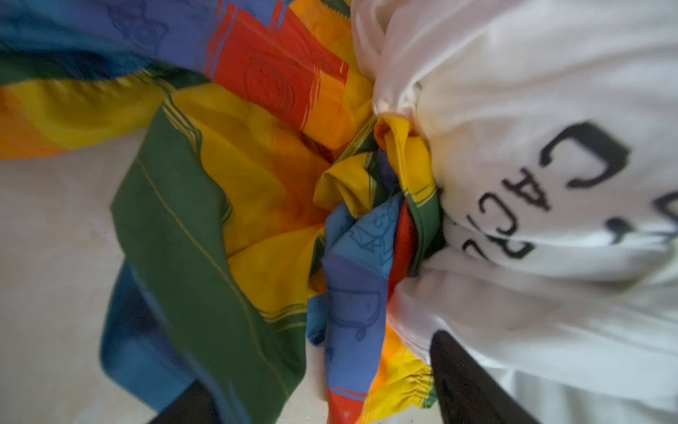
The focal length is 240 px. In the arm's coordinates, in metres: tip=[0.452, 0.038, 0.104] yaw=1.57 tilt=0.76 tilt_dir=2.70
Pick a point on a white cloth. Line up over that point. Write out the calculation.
White cloth: pixel (540, 86)
Going straight down, the gripper lands at: (293, 308)
Offset right in the image ≈ 0.061 m
Offset up in the image ≈ 0.091 m
Image right, in the arm's axes = (cos(yaw), sin(yaw)) = (cos(1.57), sin(1.57)) = (0.001, 1.000)
Image up, in the arm's axes = (-sin(yaw), cos(yaw)) = (-1.000, 0.001)
Move = offset right · image right + offset up · image up = 0.061 · (0.001, 1.000) + 0.091 · (-1.000, 0.001) = (-0.091, 0.061) m
New position = tip + move = (0.452, 0.038) + (-0.091, 0.061) = (0.361, 0.099) m
Length of the move = √((-0.091)² + 0.061²) = 0.110 m
Already lined up (within 0.02 m)? 0.110 ≥ 0.02, so no
